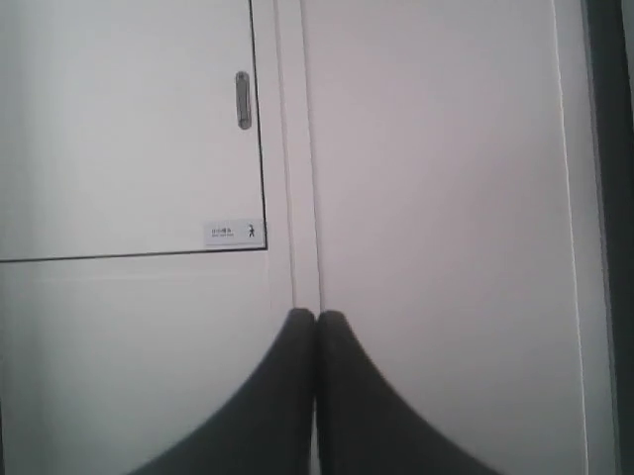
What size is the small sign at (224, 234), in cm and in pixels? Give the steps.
True size ≈ 15.2 cm
Edges: (204, 235), (263, 233)
Size in the image = sqrt((263 - 204)^2 + (235 - 233)^2) = 59 px
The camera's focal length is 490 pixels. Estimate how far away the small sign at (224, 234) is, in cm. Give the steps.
Distance = focal length * true size / size in the image = 490 * 15.2 / 59 = 126.2 cm
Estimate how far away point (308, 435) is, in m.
0.067
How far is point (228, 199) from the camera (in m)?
1.192
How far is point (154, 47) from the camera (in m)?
1.216
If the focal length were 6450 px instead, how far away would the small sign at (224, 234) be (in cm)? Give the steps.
Distance = focal length * true size / size in the image = 6450 * 15.2 / 59 = 1661.7 cm
